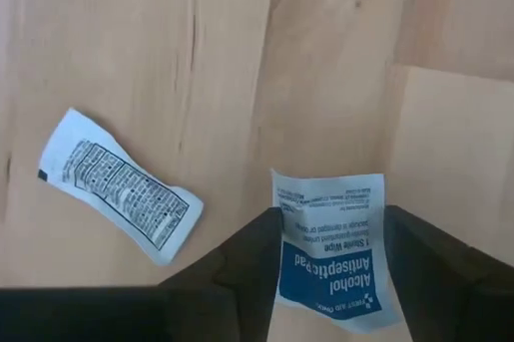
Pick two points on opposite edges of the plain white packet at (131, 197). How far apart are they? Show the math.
Actual size ~ 6.4 cm
Endpoints: (50, 138), (185, 237)
Size in pixels = sqrt((185 - 50)**2 + (237 - 138)**2) = 167 px
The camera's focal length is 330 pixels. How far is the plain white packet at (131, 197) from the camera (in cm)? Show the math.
Distance = focal length * actual size / size in pixels = 330 * 6.4 / 167 = 12.6 cm
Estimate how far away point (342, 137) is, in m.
0.117
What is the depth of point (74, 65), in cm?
12.1
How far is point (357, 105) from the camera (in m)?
0.115
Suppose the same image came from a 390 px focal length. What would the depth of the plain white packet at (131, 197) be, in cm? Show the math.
Distance = focal length * actual size / size in pixels = 390 * 6.4 / 167 = 14.9 cm
